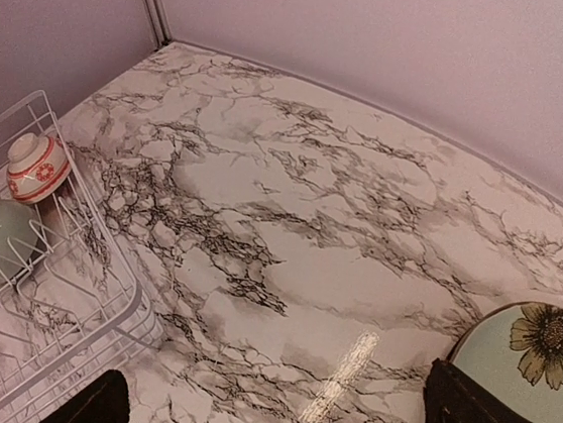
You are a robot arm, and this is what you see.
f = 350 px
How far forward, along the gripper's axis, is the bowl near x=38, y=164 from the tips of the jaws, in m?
0.311

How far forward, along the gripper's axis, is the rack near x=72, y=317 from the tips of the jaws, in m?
0.184

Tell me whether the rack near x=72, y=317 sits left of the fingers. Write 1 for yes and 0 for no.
1

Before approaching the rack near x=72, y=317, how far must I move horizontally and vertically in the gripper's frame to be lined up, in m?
left by 0.217, down by 0.154

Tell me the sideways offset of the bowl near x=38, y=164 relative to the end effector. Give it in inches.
left by 11.9

